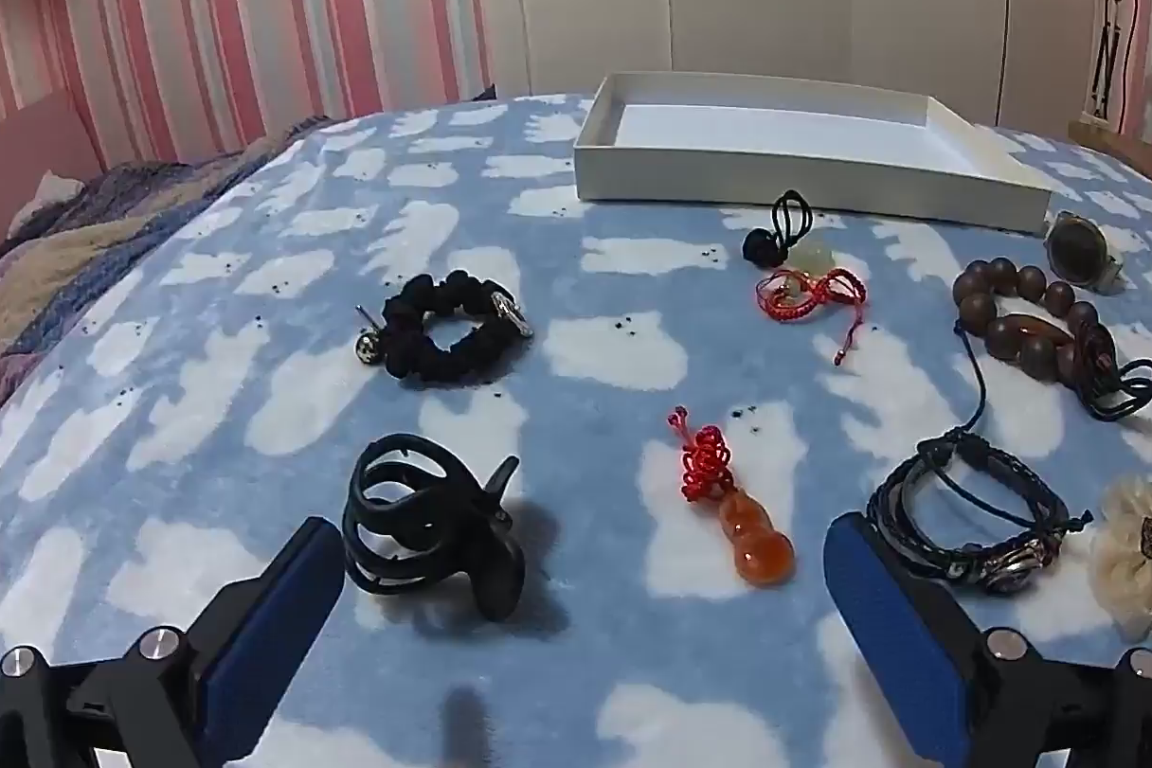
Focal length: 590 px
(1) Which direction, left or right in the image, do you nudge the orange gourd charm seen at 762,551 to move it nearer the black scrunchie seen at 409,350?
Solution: left
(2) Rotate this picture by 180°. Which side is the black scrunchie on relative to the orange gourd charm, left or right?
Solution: right
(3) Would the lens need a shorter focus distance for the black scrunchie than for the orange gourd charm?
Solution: no
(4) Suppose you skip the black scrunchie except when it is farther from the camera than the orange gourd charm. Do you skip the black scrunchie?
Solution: no
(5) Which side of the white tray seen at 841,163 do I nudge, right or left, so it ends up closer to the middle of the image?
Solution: right
